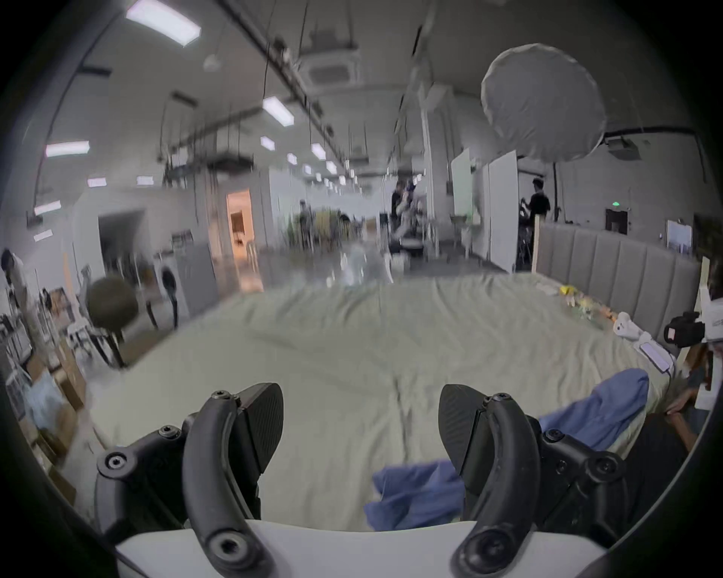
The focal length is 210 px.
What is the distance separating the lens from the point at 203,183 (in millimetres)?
5280

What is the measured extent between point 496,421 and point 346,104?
8.111 metres

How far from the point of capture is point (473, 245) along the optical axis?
13.258 feet

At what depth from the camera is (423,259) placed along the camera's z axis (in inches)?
160.79

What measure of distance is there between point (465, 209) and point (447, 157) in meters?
2.547

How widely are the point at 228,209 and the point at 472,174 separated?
7.322 meters

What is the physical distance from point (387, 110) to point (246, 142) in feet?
16.392

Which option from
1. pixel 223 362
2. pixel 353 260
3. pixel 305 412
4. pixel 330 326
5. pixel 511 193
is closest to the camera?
pixel 305 412

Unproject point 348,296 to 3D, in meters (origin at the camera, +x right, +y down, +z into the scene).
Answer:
(-0.060, 0.031, 0.989)

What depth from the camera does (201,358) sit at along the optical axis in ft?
1.791

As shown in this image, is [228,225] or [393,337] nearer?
[393,337]

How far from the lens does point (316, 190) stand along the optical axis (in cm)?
666.9

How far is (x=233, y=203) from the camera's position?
613.4 cm

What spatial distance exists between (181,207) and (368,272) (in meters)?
6.783

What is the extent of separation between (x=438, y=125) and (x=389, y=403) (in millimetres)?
6896

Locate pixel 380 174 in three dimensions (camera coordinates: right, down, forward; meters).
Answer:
(0.649, -4.014, 6.759)

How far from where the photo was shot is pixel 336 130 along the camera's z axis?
6164mm

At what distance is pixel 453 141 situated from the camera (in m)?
4.852

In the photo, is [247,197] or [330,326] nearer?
[330,326]

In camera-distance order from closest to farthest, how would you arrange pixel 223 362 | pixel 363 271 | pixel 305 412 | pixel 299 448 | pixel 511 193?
1. pixel 299 448
2. pixel 305 412
3. pixel 223 362
4. pixel 511 193
5. pixel 363 271

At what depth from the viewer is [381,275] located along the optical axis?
10.431ft

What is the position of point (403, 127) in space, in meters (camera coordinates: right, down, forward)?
(1.400, -5.529, 5.835)

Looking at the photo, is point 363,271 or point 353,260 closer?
point 363,271
